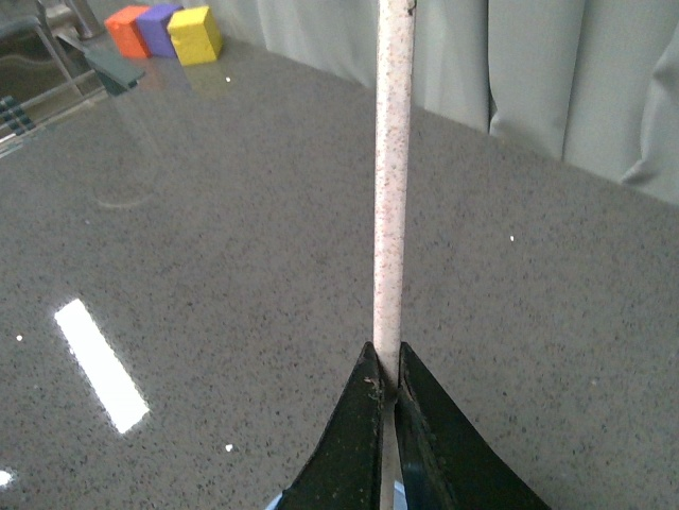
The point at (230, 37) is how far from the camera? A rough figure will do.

734 millimetres

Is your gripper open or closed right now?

It is closed, with its fingertips together around something.

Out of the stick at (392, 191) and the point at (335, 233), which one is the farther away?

The point at (335, 233)

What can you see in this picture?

A pale, speckled stick is held between two black gripper fingers above a dark speckled countertop, with a few colourful blocks in the far corner.

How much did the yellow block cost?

I can't tell from a photo.

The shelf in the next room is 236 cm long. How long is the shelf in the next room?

236 cm

